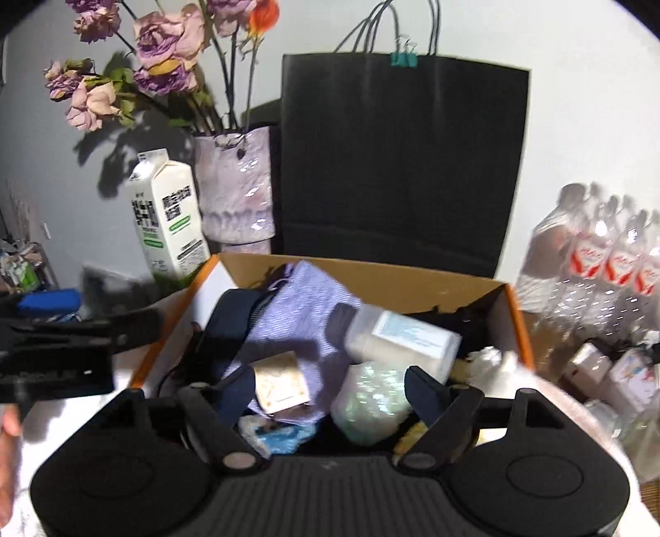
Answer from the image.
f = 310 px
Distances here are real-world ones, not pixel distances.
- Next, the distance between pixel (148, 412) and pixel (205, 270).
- ~26.3 cm
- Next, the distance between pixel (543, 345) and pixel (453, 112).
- ~33.7 cm
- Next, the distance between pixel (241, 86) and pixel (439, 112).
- ~27.4 cm
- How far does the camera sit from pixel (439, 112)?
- ~23.7 cm
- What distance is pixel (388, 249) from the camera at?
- ~33.3 cm
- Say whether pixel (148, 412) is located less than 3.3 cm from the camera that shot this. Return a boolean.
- False
